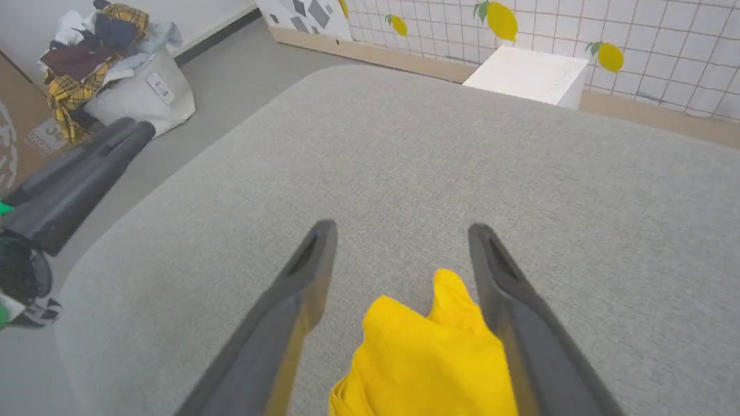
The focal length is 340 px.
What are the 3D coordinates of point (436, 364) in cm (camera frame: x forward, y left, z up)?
(17.2, -3.4, -7.9)

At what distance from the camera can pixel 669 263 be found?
0.217 metres

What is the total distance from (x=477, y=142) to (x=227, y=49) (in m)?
1.849

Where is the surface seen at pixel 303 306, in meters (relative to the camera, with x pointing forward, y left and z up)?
(0.080, 0.015, -0.023)

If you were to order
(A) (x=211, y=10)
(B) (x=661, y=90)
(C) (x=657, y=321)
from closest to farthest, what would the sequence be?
(C) (x=657, y=321), (B) (x=661, y=90), (A) (x=211, y=10)

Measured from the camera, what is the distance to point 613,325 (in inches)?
7.97

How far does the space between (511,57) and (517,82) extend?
117 mm

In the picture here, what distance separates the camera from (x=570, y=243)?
0.244 meters

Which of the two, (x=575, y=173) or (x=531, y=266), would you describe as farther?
(x=575, y=173)

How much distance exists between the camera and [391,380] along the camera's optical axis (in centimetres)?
18.3

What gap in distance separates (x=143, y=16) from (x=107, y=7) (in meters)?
0.149

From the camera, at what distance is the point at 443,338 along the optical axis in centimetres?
17.7

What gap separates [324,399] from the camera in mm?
231

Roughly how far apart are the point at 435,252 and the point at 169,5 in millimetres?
2036

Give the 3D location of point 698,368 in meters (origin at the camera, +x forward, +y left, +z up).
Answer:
(0.177, -0.184, -0.091)

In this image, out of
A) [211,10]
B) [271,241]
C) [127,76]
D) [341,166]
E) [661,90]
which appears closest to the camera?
[271,241]

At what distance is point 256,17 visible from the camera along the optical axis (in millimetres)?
1958

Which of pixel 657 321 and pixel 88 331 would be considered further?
pixel 88 331

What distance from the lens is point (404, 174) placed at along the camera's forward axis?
0.335 m

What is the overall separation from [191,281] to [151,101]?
140.8 cm

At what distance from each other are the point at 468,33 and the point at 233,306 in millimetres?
897

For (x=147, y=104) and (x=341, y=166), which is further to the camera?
(x=147, y=104)

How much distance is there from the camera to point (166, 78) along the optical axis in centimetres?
145.8
